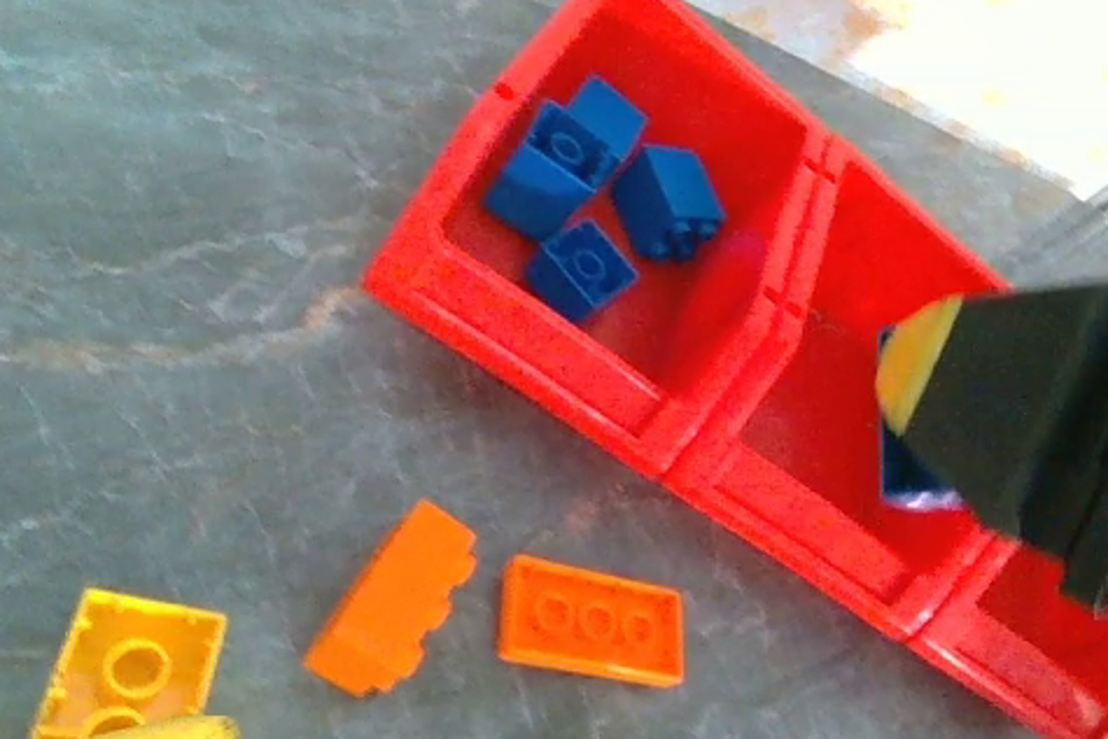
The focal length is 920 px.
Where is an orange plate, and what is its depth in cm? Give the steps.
Location: (593, 621)
Endpoints: (584, 673), (601, 572)
Size in pixels = √((601 - 584)² + (673 - 572)²) = 102 px
Physical size ≈ 3.5 cm
Depth = focal length · physical size / size in pixels = 920 · 3.5 / 102 = 31.6 cm
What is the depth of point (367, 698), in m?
0.26
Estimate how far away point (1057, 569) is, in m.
0.48
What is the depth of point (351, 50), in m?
0.37
